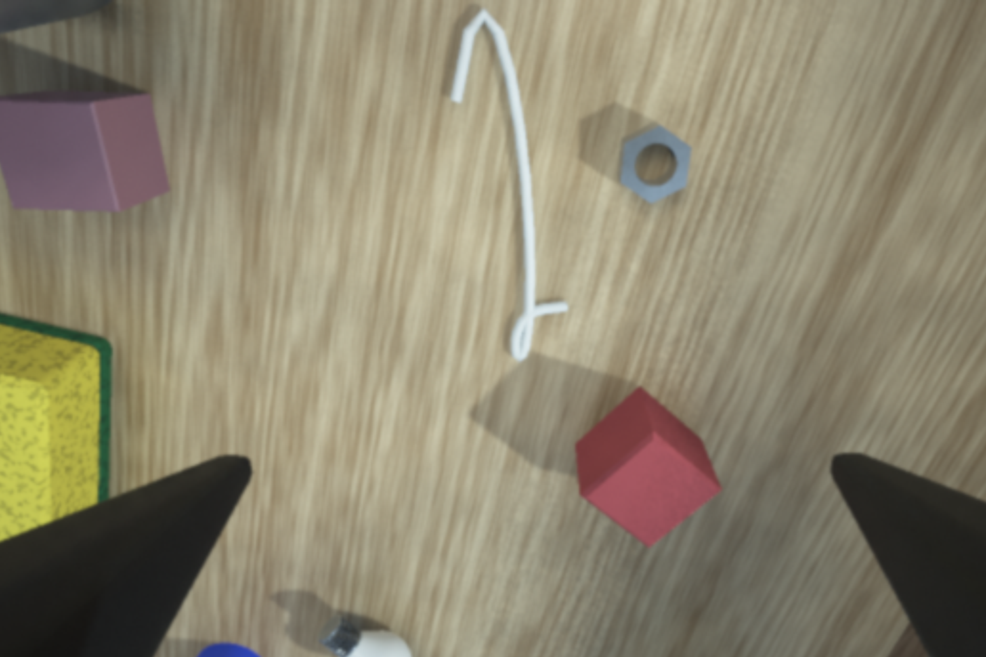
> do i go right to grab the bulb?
no
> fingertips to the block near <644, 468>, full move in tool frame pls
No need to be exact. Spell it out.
right by one inch, down by two inches, forward by three inches
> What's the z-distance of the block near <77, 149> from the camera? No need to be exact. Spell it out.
seven inches
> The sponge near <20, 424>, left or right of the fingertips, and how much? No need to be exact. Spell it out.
left by six inches
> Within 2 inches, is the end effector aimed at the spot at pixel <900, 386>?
no
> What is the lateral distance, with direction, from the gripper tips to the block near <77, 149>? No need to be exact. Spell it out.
left by five inches
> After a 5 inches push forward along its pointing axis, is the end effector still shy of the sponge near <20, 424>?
no
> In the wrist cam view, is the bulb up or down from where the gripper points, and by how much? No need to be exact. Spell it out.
down by six inches
